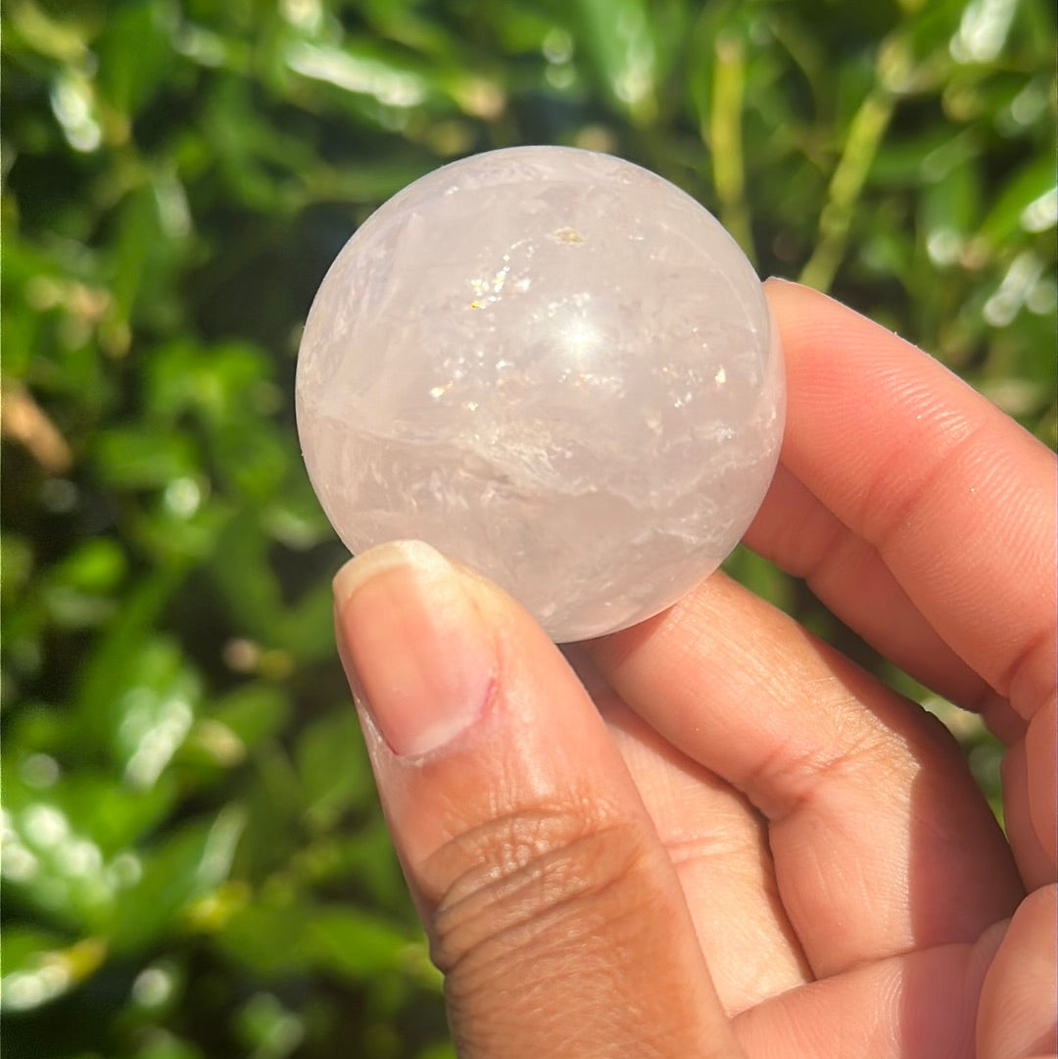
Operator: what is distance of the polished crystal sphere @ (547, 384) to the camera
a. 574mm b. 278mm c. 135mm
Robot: c.
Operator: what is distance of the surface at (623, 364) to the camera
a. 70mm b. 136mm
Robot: b.
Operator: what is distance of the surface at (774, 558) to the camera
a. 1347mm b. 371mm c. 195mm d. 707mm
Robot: c.
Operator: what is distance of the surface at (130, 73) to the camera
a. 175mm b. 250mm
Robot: a.
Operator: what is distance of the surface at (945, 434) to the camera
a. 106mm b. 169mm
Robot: b.
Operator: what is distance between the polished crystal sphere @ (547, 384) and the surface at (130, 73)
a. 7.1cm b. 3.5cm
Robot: a.
